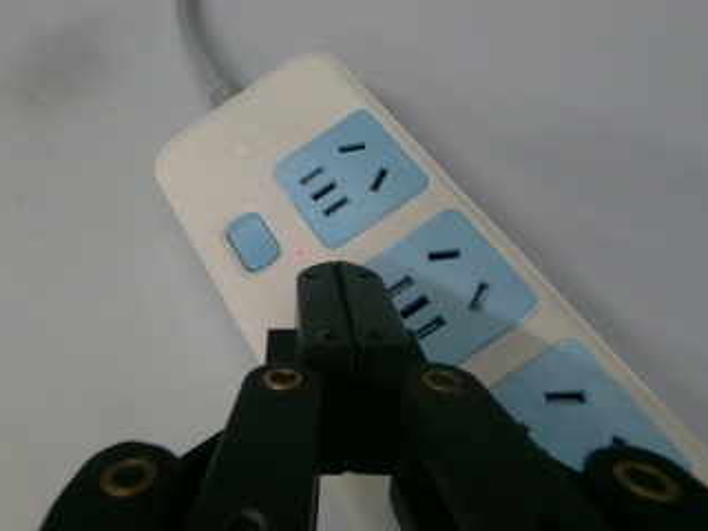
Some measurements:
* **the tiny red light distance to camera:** 133 millimetres
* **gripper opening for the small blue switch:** 11 millimetres
